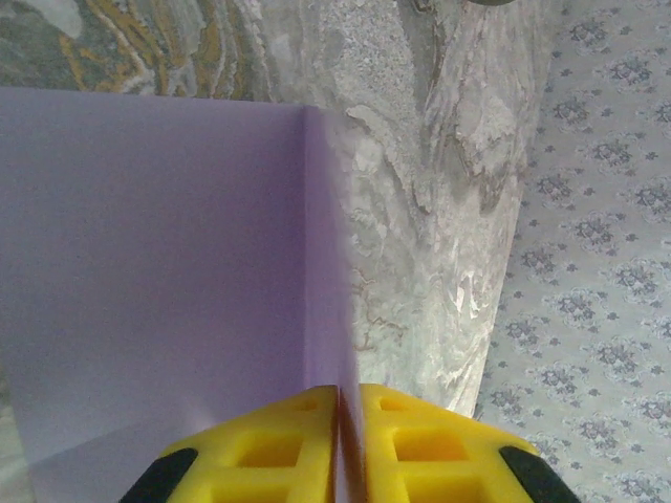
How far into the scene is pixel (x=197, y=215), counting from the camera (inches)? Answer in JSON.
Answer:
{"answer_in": 4.1}
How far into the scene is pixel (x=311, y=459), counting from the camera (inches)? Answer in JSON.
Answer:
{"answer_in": 2.4}
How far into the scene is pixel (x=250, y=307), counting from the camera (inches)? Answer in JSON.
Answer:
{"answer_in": 4.9}
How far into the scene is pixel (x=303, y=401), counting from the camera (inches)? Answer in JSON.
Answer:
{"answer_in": 3.2}
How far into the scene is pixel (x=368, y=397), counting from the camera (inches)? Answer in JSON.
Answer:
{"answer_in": 3.2}
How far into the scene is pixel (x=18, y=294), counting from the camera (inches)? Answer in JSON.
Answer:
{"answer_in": 3.1}
